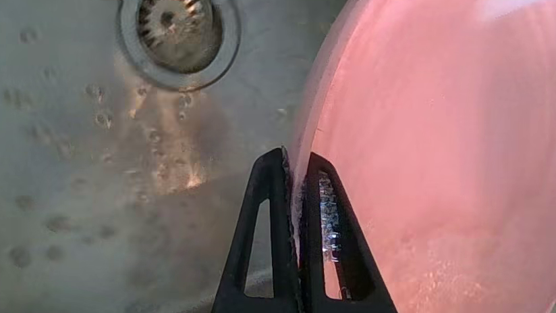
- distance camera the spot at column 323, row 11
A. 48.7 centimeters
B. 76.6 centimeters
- A
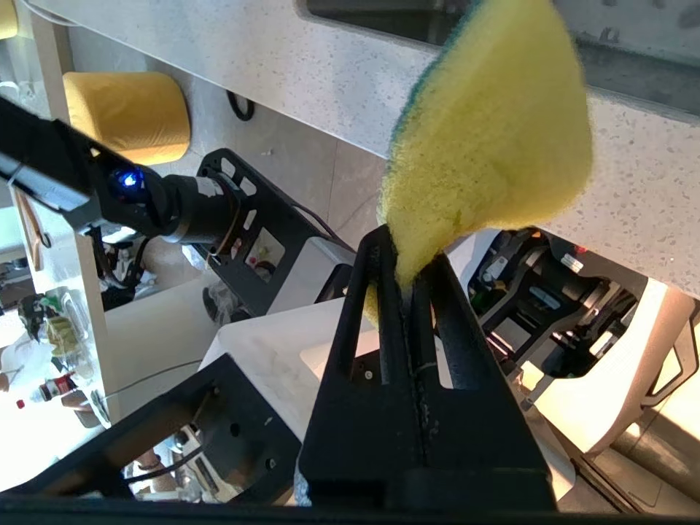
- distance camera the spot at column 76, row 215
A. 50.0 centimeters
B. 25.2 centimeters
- A
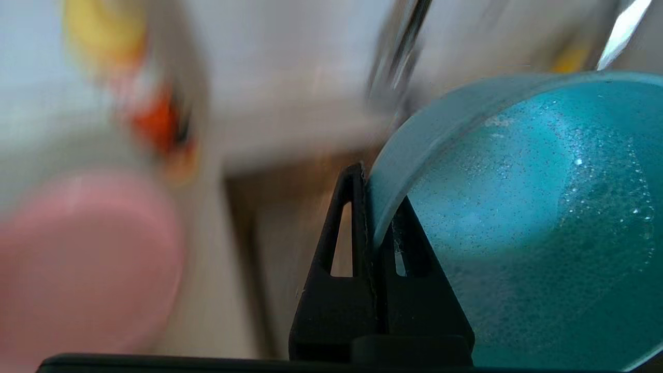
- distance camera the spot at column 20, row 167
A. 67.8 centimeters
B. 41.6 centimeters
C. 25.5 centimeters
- B
